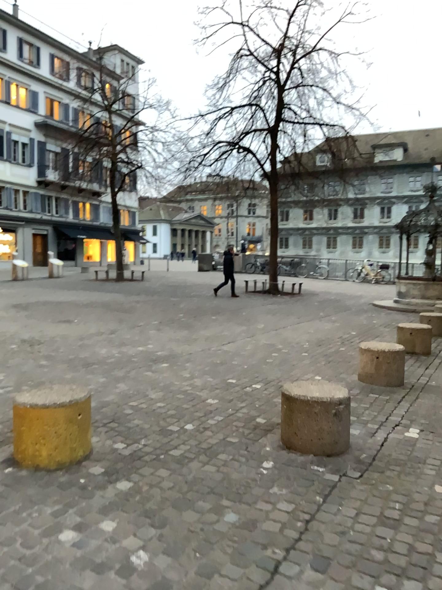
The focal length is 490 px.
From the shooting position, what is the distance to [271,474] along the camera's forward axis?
307cm

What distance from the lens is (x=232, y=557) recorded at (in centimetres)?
223

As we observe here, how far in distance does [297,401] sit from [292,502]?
0.79 meters

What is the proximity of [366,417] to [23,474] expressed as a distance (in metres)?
2.74

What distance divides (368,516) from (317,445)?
78 cm

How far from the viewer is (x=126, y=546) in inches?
91.1

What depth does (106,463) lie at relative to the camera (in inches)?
125

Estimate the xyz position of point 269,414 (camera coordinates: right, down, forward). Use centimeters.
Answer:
(42, 107, 418)

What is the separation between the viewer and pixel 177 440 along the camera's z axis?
3586 millimetres

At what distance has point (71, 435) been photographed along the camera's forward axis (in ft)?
10.2

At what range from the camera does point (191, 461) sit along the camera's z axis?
3248 millimetres

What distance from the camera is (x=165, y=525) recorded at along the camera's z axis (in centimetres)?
250

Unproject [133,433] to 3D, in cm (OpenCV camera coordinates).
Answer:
(-65, 109, 370)

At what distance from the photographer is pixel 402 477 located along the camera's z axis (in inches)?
121

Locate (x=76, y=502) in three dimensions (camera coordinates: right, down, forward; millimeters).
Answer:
(-790, 1171, 2695)
